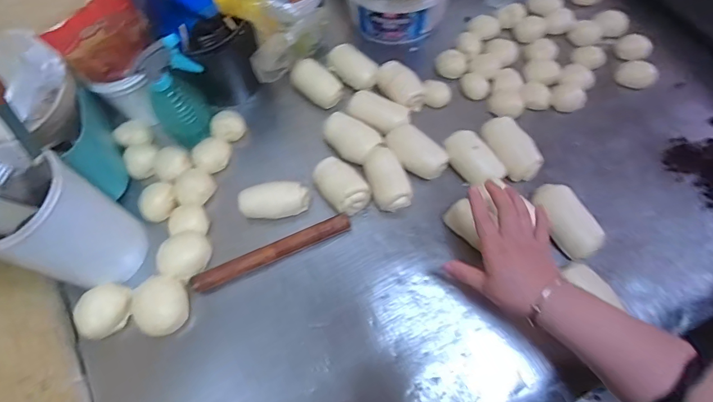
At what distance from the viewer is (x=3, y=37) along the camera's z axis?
20.31 inches

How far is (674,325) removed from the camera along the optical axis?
0.554m

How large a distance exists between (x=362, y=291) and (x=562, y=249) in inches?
11.22

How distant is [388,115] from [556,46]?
327 mm

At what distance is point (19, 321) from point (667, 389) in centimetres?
69.7

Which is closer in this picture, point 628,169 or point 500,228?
point 500,228

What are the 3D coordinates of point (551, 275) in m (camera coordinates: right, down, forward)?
(0.210, 0.081, 0.457)

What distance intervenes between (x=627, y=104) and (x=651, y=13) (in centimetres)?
25.7

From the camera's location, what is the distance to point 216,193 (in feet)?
2.141

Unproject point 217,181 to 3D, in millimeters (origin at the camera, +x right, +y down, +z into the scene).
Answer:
(-228, -32, 656)

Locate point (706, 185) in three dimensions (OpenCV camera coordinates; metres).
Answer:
(0.505, -0.022, 0.626)

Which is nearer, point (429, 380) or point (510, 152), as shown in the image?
point (429, 380)

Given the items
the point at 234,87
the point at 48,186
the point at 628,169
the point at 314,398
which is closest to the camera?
the point at 48,186

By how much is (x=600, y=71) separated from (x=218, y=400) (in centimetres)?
77.0

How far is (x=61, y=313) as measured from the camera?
1.845ft

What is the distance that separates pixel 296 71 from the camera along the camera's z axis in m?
0.703

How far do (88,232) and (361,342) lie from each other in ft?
1.294

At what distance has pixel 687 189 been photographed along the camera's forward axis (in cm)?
62.3

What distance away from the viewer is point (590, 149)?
659 mm

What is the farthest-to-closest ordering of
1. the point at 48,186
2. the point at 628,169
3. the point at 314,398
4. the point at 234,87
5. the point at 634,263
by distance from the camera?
the point at 234,87 > the point at 628,169 > the point at 634,263 > the point at 314,398 > the point at 48,186

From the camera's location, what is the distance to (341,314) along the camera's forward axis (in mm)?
561

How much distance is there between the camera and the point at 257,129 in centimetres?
71.2

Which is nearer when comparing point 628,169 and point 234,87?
point 628,169
